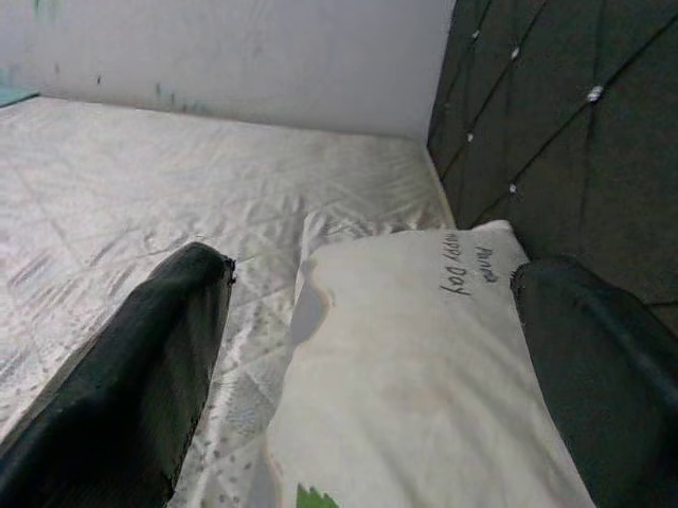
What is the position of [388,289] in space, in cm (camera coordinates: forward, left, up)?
(47.9, -5.6, -4.5)

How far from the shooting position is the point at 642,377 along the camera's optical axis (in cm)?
6.3

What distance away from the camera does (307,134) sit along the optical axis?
129.8 centimetres

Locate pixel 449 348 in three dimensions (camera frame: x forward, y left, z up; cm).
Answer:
(39.1, -10.1, -9.1)

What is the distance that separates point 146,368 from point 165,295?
1.5cm

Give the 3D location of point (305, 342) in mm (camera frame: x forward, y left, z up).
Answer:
(456, 33, -99)

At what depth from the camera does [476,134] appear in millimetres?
869

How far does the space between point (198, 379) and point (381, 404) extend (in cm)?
29.5

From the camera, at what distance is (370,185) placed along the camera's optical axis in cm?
105.1

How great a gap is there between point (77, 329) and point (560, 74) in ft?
2.373

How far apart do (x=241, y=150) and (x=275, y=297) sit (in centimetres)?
59.9

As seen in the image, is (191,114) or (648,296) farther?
(191,114)

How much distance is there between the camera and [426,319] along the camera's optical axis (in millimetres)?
426

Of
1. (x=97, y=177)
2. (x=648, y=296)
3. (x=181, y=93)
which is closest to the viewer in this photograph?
(x=648, y=296)

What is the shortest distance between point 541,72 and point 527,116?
0.205 ft

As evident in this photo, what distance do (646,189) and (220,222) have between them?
686 millimetres

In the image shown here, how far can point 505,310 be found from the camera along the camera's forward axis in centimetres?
44.4

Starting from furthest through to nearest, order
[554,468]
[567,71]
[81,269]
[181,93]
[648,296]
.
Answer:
[181,93] > [81,269] > [567,71] > [648,296] > [554,468]

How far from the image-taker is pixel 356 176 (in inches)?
42.88

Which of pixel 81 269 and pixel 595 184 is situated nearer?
pixel 595 184

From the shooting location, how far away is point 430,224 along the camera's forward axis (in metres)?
0.927

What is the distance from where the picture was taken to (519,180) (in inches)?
25.60

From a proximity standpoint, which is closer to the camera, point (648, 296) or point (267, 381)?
point (648, 296)
